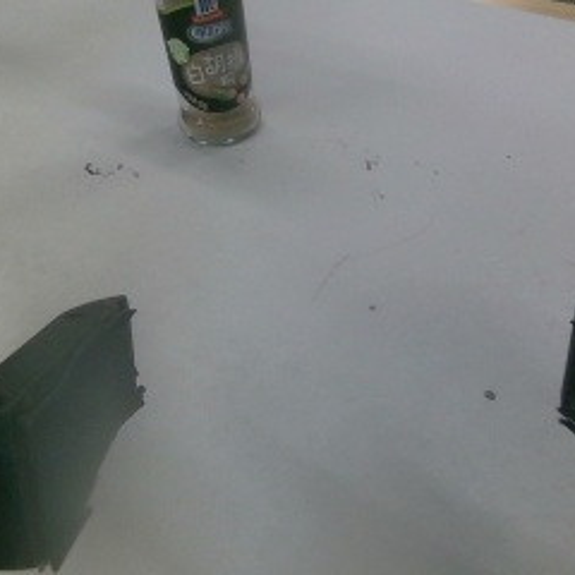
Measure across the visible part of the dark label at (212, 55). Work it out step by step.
True size ≈ 3.3 cm
Endpoints: (171, 61), (245, 51)
Size in the image = sqrt((245 - 171)^2 + (61 - 51)^2) = 75 px
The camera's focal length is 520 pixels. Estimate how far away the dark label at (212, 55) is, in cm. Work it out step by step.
Depth = focal length * true size / size in the image = 520 * 3.3 / 75 = 22.9 cm
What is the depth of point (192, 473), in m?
0.138
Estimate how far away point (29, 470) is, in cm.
6.2
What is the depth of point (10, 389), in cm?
6.5
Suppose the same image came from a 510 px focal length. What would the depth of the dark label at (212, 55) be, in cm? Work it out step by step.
Depth = focal length * true size / size in the image = 510 * 3.3 / 75 = 22.4 cm
